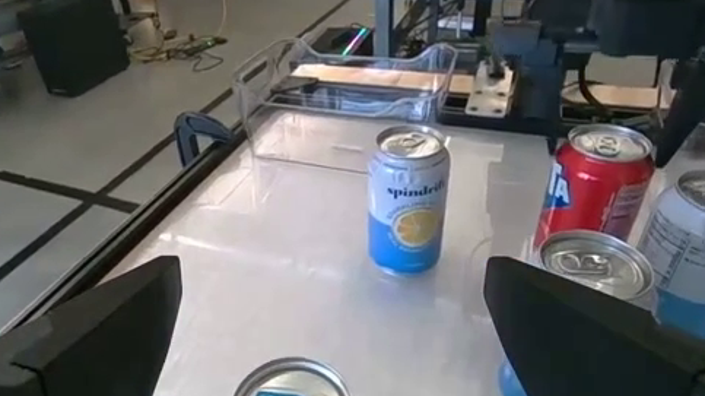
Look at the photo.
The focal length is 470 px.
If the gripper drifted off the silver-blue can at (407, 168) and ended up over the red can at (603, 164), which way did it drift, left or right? Right.
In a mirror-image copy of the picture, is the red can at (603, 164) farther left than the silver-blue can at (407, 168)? Yes.
